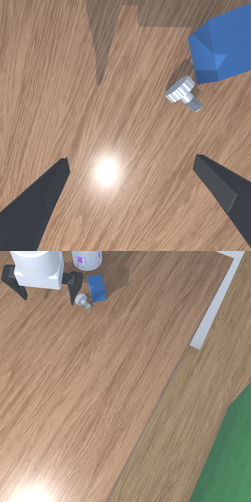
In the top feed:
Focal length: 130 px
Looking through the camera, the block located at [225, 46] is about 0.114 m away.
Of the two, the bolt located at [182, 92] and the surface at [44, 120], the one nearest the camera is the bolt located at [182, 92].
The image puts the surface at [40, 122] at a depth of 0.163 m.
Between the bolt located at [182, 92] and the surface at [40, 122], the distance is 0.177 m.
